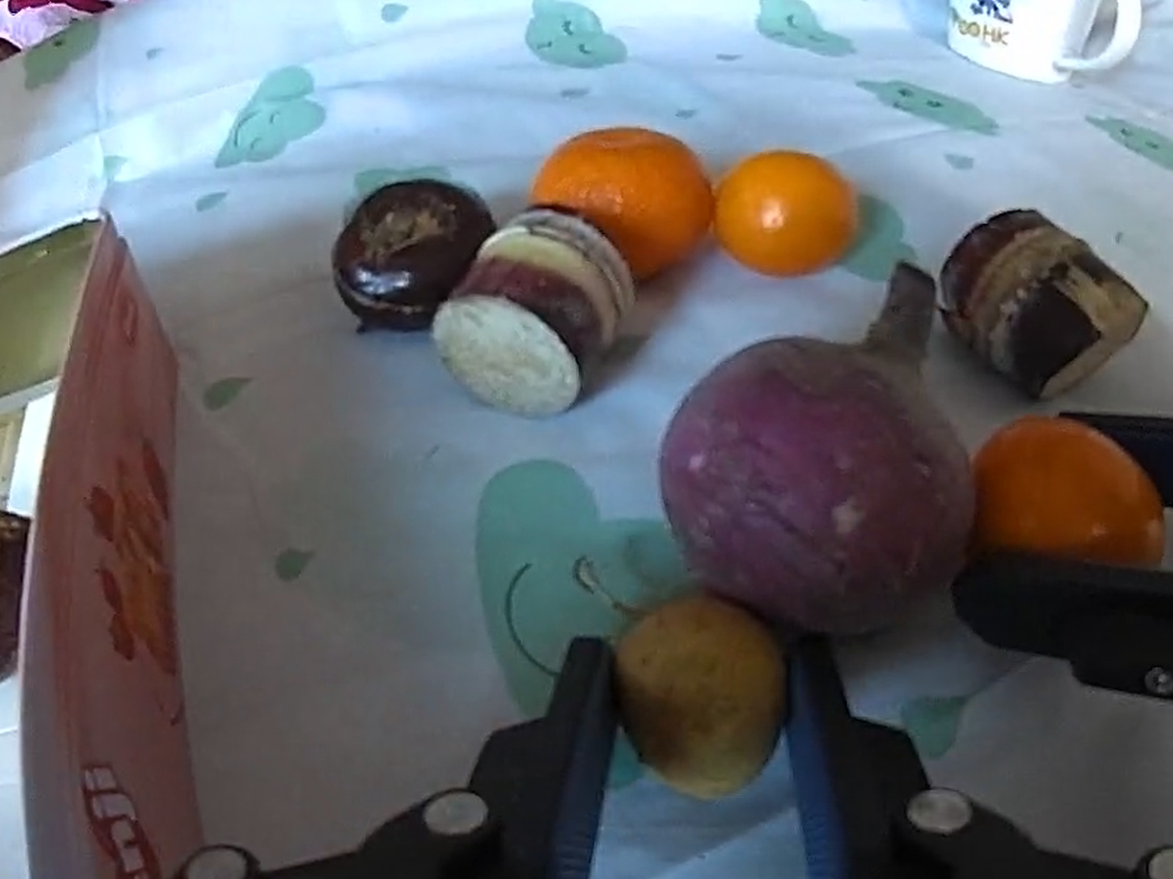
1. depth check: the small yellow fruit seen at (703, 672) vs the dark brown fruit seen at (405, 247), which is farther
The dark brown fruit, by depth.
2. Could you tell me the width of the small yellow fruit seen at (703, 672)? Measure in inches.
About 0.9 in.
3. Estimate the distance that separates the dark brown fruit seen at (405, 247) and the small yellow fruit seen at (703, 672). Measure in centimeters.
Around 12.9 cm.
